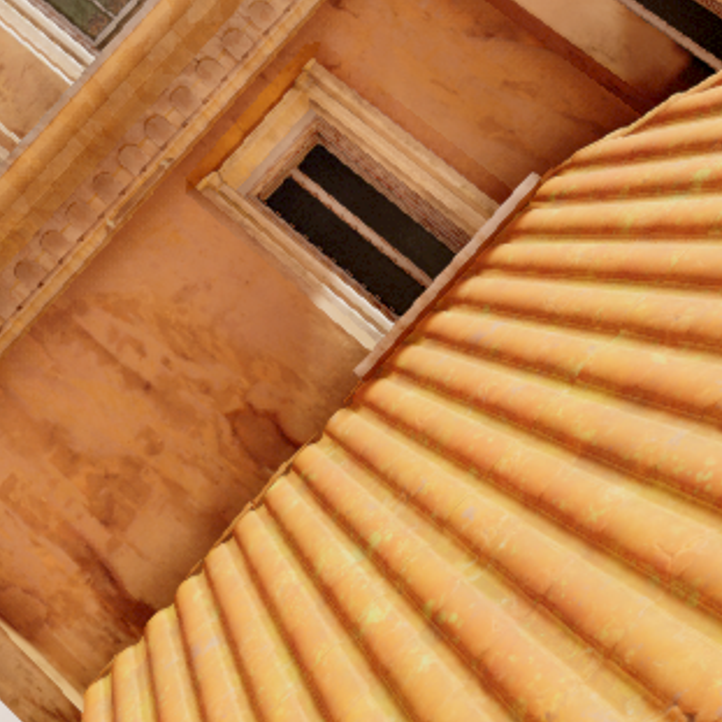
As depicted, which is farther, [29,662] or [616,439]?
[29,662]

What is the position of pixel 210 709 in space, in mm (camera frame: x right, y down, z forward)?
(-686, 1557, 3248)

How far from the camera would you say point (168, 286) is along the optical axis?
14.8ft

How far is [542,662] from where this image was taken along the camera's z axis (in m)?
2.32

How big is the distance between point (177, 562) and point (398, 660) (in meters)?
2.05

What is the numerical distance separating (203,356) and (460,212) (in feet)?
6.07

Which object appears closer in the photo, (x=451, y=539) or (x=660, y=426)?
(x=660, y=426)

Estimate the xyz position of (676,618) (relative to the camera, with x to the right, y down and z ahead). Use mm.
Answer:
(809, 685, 2169)

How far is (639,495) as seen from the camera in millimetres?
2560

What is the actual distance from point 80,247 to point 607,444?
125 inches

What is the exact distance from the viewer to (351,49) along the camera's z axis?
4.77 meters

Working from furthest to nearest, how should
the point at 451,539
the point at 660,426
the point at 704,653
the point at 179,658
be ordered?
the point at 179,658 → the point at 451,539 → the point at 660,426 → the point at 704,653

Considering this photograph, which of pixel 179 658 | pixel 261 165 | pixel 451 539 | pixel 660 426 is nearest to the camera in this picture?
pixel 660 426

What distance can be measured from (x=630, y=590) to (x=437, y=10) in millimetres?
3823

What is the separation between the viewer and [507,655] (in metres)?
2.41

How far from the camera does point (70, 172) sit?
432cm

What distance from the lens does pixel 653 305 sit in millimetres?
3170

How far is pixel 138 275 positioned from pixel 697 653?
356 cm

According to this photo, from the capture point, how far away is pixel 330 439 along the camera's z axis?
14.3ft

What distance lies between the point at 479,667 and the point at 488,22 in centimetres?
391

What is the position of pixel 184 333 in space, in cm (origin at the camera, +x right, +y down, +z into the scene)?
(-111, -17, 449)

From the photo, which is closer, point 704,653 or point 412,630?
point 704,653

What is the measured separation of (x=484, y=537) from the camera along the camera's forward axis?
2.86 m
